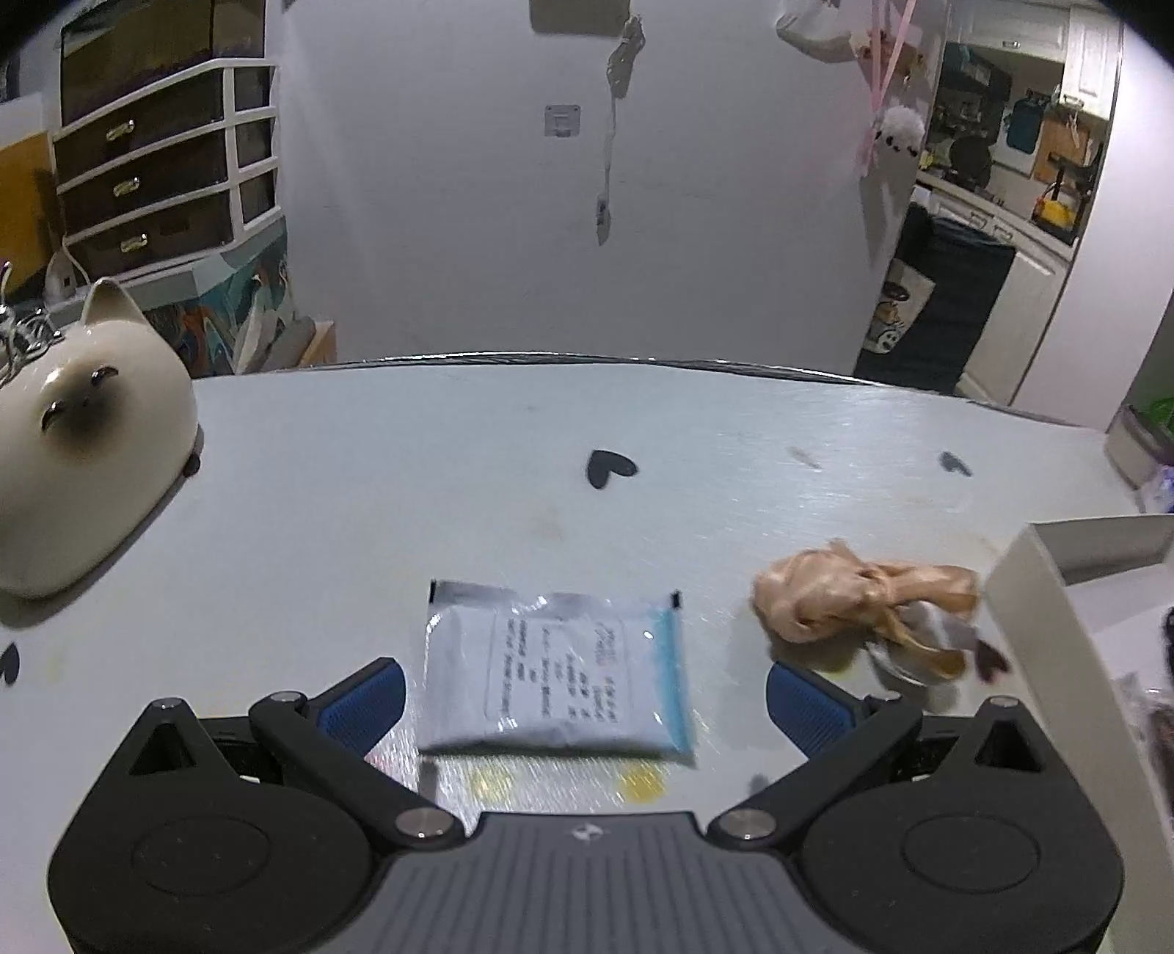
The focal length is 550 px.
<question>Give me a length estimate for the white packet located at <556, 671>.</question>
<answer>9.8 centimetres</answer>
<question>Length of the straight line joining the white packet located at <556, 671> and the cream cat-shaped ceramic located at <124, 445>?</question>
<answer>24.4 centimetres</answer>
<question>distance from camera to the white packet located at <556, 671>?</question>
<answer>19.6 centimetres</answer>
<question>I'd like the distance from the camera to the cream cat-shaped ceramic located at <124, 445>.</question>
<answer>20.3 centimetres</answer>
